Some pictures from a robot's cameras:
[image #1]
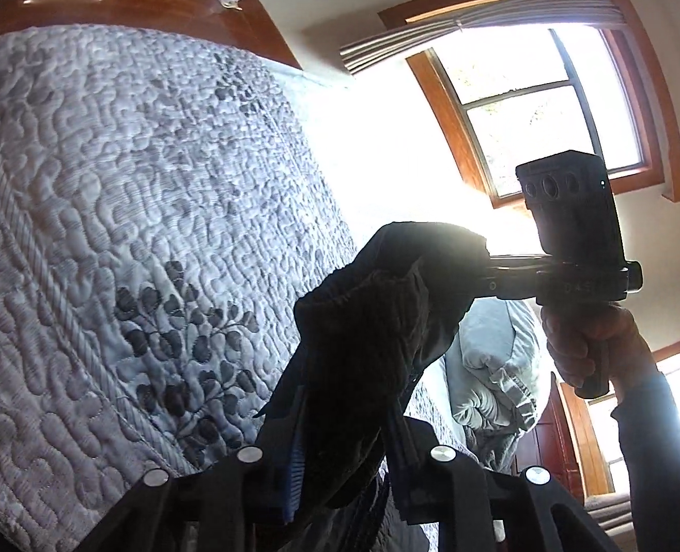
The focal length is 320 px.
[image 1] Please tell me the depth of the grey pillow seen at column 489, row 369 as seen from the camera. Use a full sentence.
By my estimate, the grey pillow seen at column 489, row 369 is 111 centimeters from the camera.
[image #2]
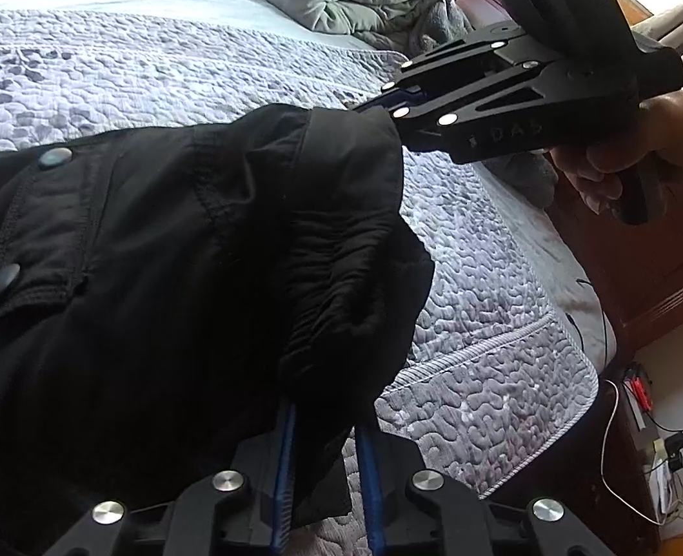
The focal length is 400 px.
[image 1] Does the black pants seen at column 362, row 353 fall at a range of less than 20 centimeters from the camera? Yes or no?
Yes
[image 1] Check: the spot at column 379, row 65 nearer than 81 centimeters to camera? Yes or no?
No
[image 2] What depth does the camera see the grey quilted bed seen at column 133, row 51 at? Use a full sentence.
The camera sees the grey quilted bed seen at column 133, row 51 at a depth of 41 centimeters.
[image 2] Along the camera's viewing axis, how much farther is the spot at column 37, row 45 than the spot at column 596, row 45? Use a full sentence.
Seen from the camera, the spot at column 37, row 45 lies further off than the spot at column 596, row 45 by about 21 centimeters.
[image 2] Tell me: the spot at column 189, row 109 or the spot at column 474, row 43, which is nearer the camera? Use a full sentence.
Between the spot at column 474, row 43 and the spot at column 189, row 109, the nearer to the camera turns out to be the spot at column 474, row 43.
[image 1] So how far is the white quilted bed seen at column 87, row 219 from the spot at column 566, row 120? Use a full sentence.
The white quilted bed seen at column 87, row 219 and the spot at column 566, row 120 sit about 251 centimeters from each other.
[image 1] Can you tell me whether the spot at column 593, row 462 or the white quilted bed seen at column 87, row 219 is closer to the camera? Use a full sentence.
Of the spot at column 593, row 462 and the white quilted bed seen at column 87, row 219, nearest the camera position is the white quilted bed seen at column 87, row 219.
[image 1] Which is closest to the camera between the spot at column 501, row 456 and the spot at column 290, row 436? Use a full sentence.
Of the spot at column 501, row 456 and the spot at column 290, row 436, the camera is closer to the spot at column 290, row 436.
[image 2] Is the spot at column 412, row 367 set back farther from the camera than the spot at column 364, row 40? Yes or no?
No
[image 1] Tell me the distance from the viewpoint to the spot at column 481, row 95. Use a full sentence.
The z-distance from the camera to the spot at column 481, row 95 is 173 centimeters.
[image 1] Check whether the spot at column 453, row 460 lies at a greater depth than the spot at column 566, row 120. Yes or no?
No
